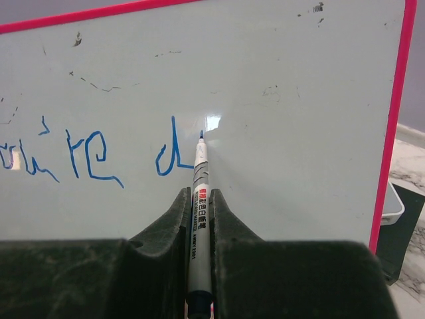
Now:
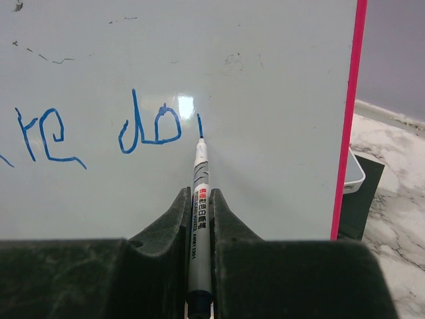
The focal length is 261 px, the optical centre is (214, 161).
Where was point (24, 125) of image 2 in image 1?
[72, 145]
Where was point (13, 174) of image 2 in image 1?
[58, 188]
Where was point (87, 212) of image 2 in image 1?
[122, 229]
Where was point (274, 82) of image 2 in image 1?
[311, 113]
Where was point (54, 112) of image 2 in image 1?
[99, 135]
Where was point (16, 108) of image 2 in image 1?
[66, 130]
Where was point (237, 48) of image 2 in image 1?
[275, 80]
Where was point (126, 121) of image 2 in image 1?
[164, 145]
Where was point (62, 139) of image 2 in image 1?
[103, 160]
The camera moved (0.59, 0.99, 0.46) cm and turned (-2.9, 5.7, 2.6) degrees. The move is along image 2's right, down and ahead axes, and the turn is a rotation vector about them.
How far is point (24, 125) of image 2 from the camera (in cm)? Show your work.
In image 1: (72, 145)
Lens distortion: small
With the camera's turn undone = (72, 145) rotated by (2.9, -5.7, -2.6) degrees = (35, 138)
Shift in y = 138 − 125 = 13 px
Pixels from centre = 138 − 161 = -23 px
Depth = (focal length × move down − pixels from centre × move ahead) / shift = (261 × 0.99 − (-23) × 0.46) / 13 = (258.39 − (-10.58)) / 13 = 268.97 / 13 = 20.7 cm
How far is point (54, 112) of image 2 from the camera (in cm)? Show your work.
In image 1: (99, 135)
Lens distortion: small
With the camera's turn undone = (99, 135) rotated by (2.9, -5.7, -2.6) degrees = (64, 126)
Shift in y = 126 − 112 = 14 px
Pixels from centre = 126 − 161 = -35 px
Depth = (focal length × move down − pixels from centre × move ahead) / shift = (261 × 0.99 − (-35) × 0.46) / 14 = (258.39 − (-16.1)) / 14 = 274.49 / 14 = 19.6 cm
